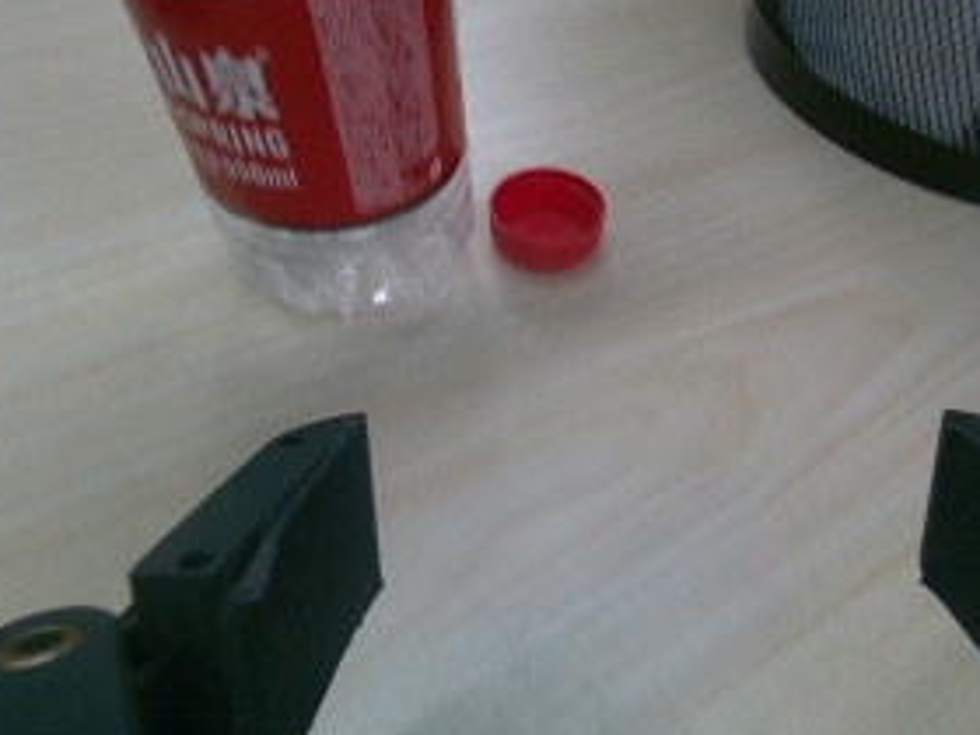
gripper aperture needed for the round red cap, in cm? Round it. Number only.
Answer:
3
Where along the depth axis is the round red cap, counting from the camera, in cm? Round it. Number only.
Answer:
22
